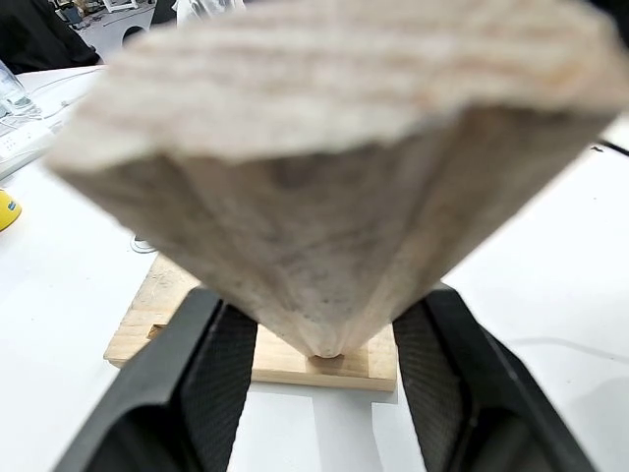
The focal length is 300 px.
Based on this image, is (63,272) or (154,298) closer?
(154,298)

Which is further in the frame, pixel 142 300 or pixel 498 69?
pixel 142 300

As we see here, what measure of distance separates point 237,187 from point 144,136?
14 millimetres

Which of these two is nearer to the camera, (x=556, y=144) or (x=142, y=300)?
(x=556, y=144)

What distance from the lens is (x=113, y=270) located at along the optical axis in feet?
0.944

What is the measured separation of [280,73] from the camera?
40 millimetres

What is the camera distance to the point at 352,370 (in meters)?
0.157

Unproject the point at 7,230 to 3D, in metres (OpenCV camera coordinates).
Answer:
(-0.360, -0.031, 0.338)

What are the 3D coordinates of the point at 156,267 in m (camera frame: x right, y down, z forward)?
(-0.121, 0.007, 0.221)

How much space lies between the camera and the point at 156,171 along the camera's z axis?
0.038 metres

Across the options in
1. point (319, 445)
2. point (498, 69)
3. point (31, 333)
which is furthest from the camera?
point (31, 333)

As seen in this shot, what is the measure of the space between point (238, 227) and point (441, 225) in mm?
31

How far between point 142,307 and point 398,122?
0.729 ft

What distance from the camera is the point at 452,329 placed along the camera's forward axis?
0.062 meters

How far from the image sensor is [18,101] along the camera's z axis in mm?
529

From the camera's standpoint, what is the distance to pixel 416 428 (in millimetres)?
74

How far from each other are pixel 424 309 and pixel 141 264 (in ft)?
0.975

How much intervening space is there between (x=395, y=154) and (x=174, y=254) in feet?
0.125

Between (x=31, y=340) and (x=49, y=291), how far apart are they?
0.160ft

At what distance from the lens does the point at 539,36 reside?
0.038 meters

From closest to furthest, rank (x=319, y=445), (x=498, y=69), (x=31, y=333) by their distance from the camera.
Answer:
(x=498, y=69) → (x=319, y=445) → (x=31, y=333)

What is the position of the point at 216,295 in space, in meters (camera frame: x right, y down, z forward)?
(-0.025, 0.009, 0.071)

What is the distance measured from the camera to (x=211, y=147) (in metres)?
0.036
